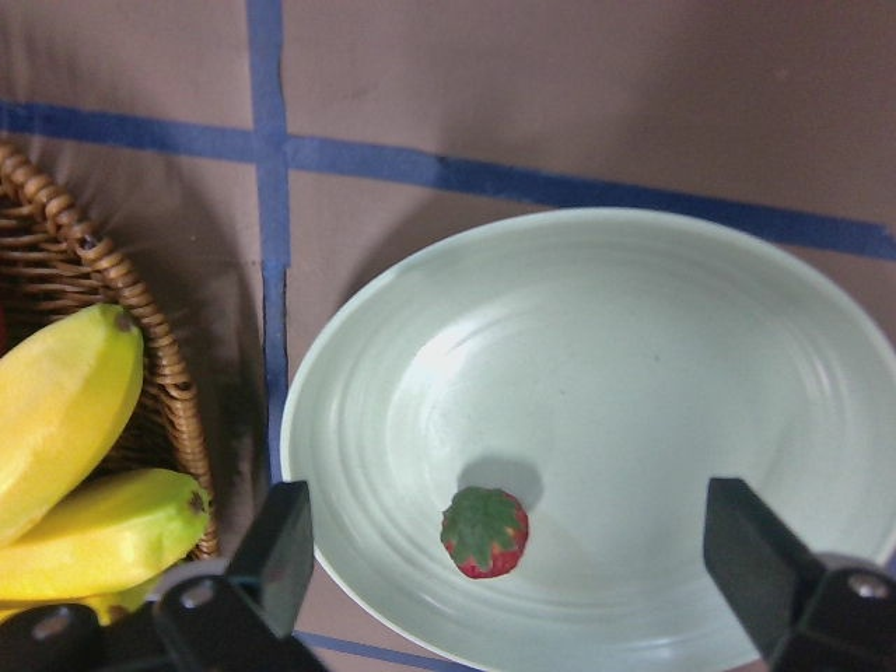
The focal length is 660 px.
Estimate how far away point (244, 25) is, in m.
0.17
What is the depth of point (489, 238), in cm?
16.9
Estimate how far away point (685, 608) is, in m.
0.25
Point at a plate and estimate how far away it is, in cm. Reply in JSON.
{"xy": [595, 360], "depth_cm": 20.5}
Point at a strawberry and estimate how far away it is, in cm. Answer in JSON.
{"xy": [483, 521], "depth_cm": 22.2}
